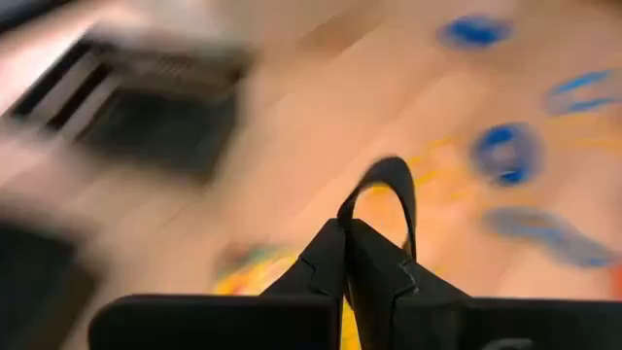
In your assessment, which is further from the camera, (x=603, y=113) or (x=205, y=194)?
(x=603, y=113)

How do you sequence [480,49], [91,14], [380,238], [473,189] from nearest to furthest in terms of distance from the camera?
[380,238] < [473,189] < [480,49] < [91,14]

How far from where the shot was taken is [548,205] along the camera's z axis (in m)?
0.245

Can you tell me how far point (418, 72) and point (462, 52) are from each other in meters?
0.059

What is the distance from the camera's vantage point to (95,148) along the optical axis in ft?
0.893

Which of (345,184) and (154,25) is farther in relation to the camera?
(154,25)

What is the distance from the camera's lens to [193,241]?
0.233m

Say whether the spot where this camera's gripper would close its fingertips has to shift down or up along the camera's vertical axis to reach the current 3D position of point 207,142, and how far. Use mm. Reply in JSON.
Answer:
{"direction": "up", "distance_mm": 50}

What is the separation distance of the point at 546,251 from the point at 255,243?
0.701ft

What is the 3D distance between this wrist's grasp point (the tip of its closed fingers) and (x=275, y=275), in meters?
0.126

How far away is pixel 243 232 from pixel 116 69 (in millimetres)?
191

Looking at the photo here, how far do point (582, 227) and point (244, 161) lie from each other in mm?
269

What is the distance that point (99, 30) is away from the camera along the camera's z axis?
34.1cm

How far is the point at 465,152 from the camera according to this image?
0.883ft

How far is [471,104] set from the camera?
0.294m

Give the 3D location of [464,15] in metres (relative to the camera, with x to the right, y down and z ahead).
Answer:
(0.172, -0.186, 0.356)

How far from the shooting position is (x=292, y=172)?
0.854 feet

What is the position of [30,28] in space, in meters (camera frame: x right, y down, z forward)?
(-0.315, -0.166, 0.347)

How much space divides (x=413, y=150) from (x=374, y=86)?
0.079m

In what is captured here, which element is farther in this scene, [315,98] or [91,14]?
[91,14]

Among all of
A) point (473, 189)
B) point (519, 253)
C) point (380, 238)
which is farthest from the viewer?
point (473, 189)

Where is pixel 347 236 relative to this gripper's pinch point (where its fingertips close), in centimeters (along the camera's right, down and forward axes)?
(0.0, -0.2, -1.9)

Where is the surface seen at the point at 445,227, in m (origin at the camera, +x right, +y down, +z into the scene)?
(0.100, 0.038, 0.237)

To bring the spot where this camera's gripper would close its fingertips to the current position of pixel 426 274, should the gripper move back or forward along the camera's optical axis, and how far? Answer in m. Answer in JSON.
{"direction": "back", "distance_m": 0.042}

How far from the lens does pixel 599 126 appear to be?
11.00 inches

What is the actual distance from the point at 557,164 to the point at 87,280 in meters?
0.374

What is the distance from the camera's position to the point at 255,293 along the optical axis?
0.212 m
